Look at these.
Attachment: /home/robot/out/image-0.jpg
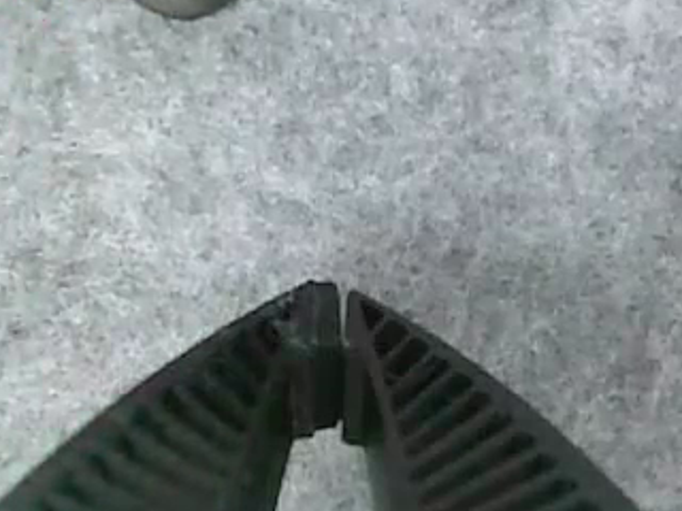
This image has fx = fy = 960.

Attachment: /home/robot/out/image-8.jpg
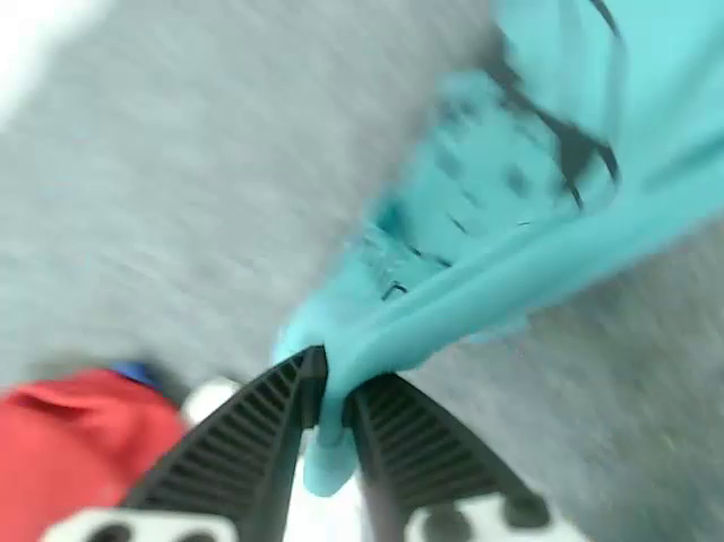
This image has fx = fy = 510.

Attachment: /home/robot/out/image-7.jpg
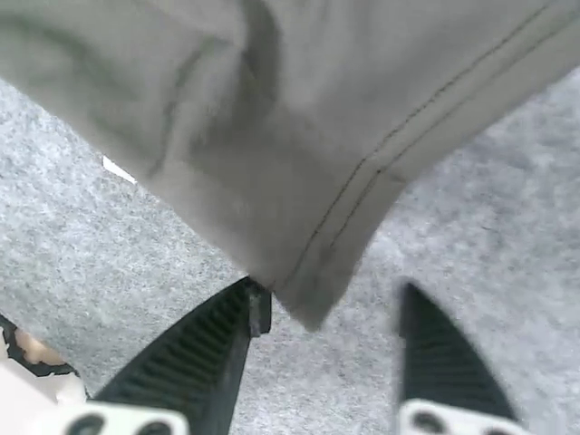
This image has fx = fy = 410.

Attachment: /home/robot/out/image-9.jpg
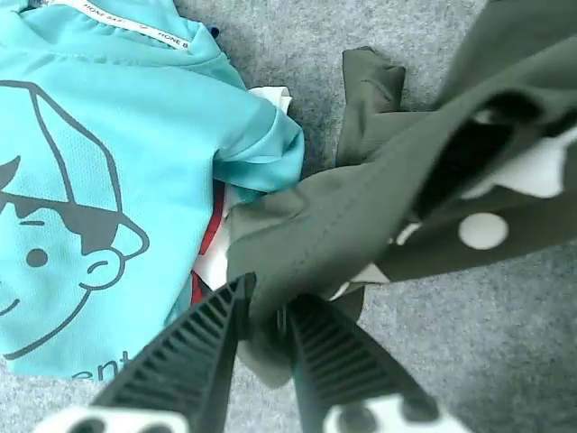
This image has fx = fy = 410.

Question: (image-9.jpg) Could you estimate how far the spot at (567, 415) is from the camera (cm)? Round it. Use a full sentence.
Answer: Along the camera's viewing axis, the spot at (567, 415) is 22 cm out.

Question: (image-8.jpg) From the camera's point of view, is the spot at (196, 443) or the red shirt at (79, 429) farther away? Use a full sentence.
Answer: Looking at the red shirt at (79, 429) and the spot at (196, 443), the one further back is the red shirt at (79, 429).

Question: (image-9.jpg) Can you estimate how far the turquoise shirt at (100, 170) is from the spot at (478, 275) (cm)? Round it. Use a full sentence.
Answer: In the real scene, the spot at (478, 275) and the turquoise shirt at (100, 170) are separated by 21 cm, point to point.

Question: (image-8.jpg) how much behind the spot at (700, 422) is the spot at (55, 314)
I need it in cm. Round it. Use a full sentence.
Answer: The spot at (55, 314) is farther from the camera than the spot at (700, 422) by 13 cm.

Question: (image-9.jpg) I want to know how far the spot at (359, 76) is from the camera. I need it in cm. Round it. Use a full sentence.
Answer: The estimated depth of the spot at (359, 76) from the camera is 24 cm.

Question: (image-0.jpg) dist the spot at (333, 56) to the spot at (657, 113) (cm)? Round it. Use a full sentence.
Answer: The spot at (333, 56) and the spot at (657, 113) are 5 cm apart.

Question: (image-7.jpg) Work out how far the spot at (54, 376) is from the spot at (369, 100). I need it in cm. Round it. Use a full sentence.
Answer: Taking depth into account, the spot at (54, 376) and the spot at (369, 100) are 24 cm apart.

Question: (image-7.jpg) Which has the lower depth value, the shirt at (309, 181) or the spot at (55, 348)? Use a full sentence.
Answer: Of the shirt at (309, 181) and the spot at (55, 348), the lower depth value goes to the shirt at (309, 181).

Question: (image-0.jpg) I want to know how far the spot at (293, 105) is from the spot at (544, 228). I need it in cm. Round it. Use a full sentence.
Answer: The straight-line distance between the spot at (293, 105) and the spot at (544, 228) is 4 cm.

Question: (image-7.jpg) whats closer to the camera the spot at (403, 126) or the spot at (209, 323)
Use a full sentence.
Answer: Of the spot at (403, 126) and the spot at (209, 323), the camera is closer to the spot at (209, 323).

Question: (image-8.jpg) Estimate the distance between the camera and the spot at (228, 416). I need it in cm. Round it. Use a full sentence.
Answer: The z-distance from the camera to the spot at (228, 416) is 10 cm.

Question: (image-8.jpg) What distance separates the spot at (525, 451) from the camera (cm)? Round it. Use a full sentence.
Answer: Judging by eye, the spot at (525, 451) is 27 cm from the camera.

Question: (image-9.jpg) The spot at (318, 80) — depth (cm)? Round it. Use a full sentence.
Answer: Along the camera's viewing axis, the spot at (318, 80) is 27 cm out.

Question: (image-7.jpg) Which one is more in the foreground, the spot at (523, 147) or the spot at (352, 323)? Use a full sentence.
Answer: Comparing the spot at (523, 147) and the spot at (352, 323), the smaller distance from the camera belongs to the spot at (523, 147).

